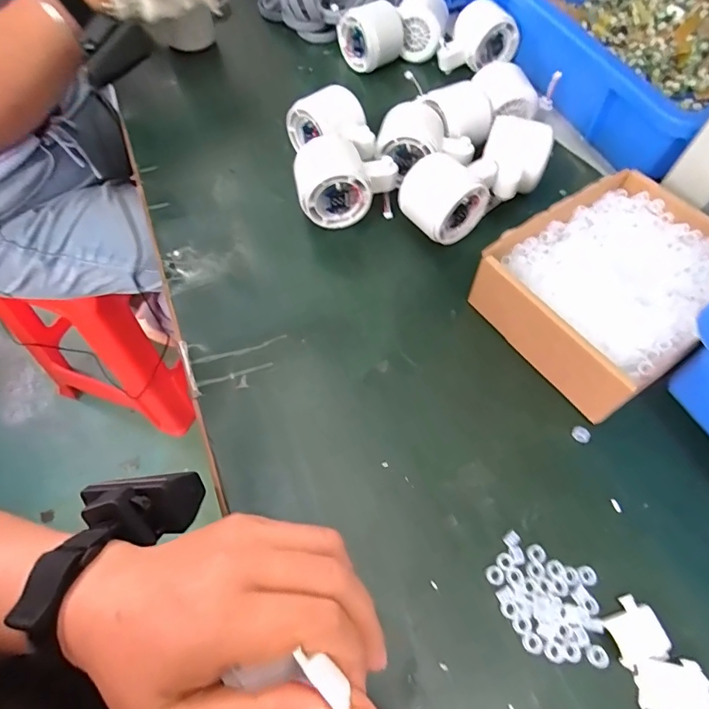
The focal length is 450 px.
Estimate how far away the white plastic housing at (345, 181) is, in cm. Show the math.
Edge pixels: (294, 179), (398, 179)
True span: about 8.9 cm
Span in the image = 398 - 294 = 104 px
Distance = focal length * true span / span in the image = 450 * 8.9 / 104 = 38.5 cm
